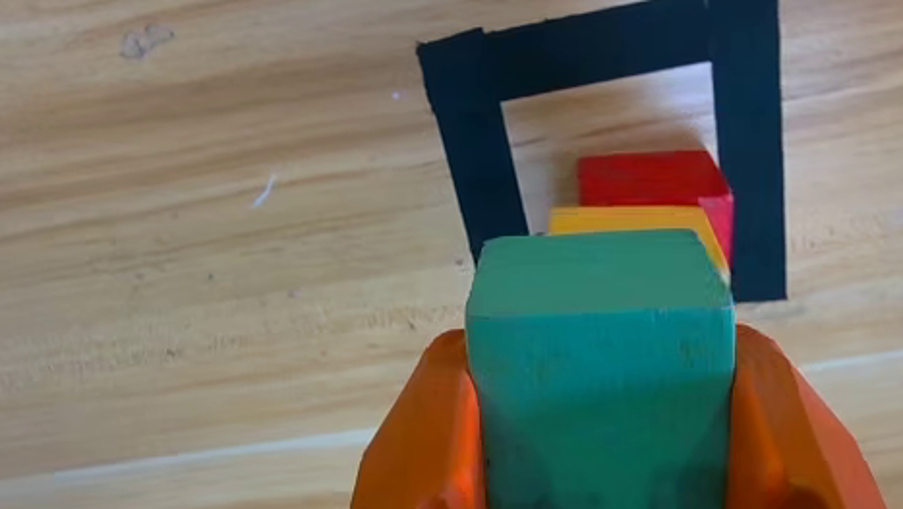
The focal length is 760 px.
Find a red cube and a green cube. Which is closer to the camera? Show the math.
Red cube: at (652, 180), depth: about 21.2 cm
Green cube: at (600, 374), depth: about 11.3 cm
Depths: 11.3 < 21.2
Closer: green cube
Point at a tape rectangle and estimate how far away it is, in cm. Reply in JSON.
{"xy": [476, 132], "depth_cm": 23.0}
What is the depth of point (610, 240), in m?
0.13
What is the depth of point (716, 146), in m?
0.23
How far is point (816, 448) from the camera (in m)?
0.10
